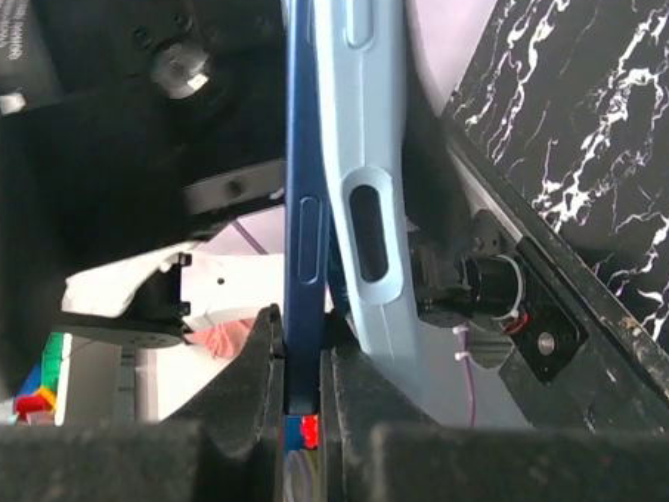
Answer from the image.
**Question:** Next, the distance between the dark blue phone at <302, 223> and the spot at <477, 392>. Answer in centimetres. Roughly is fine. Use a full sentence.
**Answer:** The vector from the dark blue phone at <302, 223> to the spot at <477, 392> has a length of 58 cm.

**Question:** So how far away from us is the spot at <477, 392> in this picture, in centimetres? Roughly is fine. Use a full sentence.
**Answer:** The spot at <477, 392> has a depth from the camera of 64 cm.

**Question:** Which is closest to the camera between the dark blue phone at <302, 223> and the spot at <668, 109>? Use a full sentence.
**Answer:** From the camera's viewpoint, the closer of the dark blue phone at <302, 223> and the spot at <668, 109> is the dark blue phone at <302, 223>.

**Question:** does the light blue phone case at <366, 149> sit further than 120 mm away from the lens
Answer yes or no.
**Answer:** No.

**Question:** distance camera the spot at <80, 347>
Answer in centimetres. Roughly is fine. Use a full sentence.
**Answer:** Relative to the camera, the spot at <80, 347> sits at a depth of 95 cm.

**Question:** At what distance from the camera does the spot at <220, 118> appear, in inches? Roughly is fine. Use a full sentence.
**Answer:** The spot at <220, 118> has a depth from the camera of 7 in.

